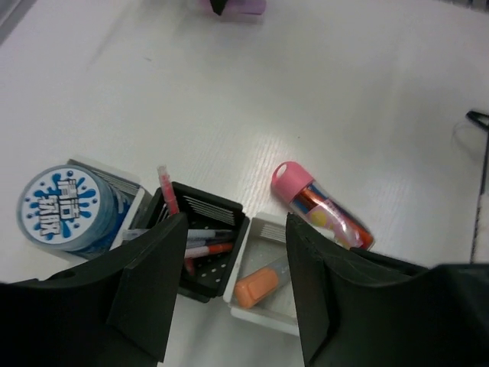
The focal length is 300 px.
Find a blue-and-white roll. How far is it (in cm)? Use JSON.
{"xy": [66, 209], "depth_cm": 22.2}
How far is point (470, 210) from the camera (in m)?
0.37
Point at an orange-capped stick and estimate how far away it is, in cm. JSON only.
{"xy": [259, 289], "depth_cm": 25.5}
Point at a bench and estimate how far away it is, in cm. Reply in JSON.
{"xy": [344, 92], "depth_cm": 42.0}
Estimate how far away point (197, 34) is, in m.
0.45
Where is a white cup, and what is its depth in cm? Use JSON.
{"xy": [267, 226], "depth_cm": 28.1}
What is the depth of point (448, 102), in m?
0.42
